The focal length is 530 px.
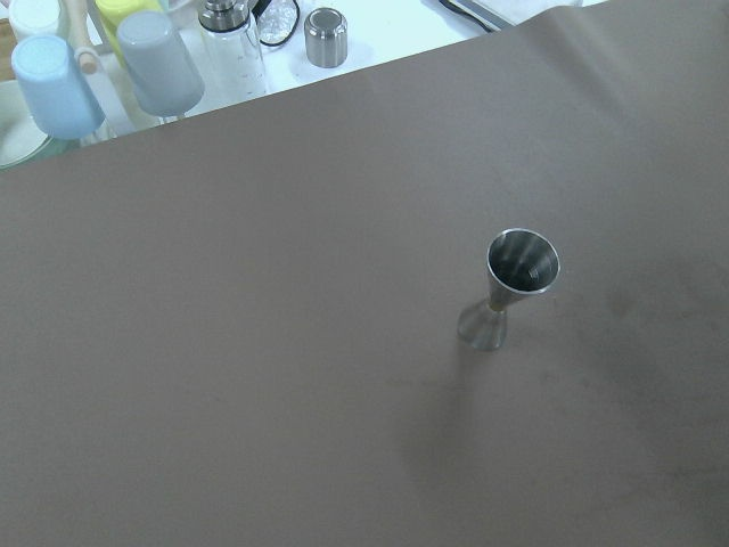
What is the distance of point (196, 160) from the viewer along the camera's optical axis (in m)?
0.523

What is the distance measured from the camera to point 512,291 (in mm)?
340

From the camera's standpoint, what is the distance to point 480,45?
60.1cm

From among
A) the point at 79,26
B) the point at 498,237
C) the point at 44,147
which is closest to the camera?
the point at 498,237

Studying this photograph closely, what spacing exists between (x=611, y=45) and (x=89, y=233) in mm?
591

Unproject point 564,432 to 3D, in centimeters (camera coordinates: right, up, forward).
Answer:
(15.4, -12.1, 41.1)

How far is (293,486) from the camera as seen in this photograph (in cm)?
39.0

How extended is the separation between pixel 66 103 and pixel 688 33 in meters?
0.690

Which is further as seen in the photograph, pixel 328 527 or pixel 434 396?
pixel 434 396

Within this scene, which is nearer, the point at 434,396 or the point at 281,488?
the point at 281,488

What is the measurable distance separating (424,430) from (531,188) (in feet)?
0.842

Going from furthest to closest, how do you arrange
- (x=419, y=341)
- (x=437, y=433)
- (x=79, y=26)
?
(x=79, y=26), (x=419, y=341), (x=437, y=433)

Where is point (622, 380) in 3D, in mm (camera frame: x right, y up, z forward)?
(209, -84, 430)

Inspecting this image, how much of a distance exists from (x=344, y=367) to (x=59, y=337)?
0.782 ft

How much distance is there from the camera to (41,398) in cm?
41.7

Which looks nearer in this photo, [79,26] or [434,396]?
[434,396]

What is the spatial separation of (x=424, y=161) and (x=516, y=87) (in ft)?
0.479

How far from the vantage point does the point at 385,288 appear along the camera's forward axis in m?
0.464

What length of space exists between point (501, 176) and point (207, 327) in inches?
12.22

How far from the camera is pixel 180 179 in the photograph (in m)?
0.512

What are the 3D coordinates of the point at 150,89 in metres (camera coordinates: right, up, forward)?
(-0.222, 0.194, 0.548)

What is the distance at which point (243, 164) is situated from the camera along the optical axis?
1.710ft

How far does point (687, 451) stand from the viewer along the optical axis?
0.405 meters
